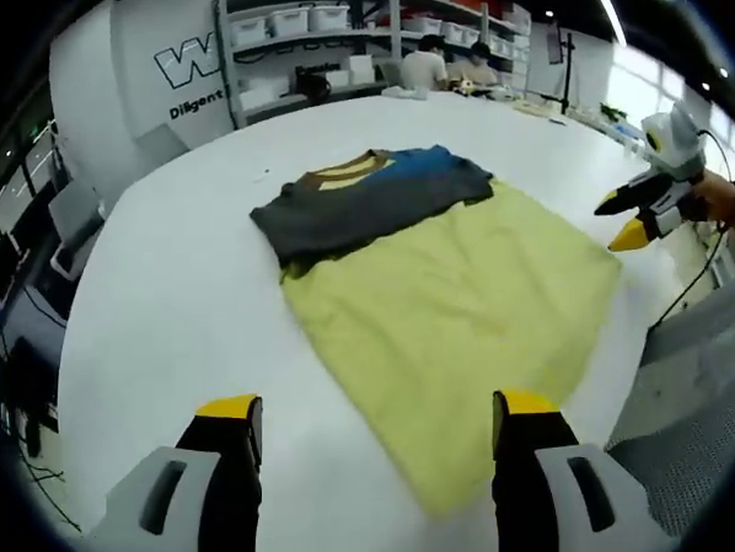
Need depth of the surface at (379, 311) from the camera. 20.6cm
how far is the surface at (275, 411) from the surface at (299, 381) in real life 2.8cm
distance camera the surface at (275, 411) 15.6cm
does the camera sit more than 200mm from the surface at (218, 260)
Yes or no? Yes
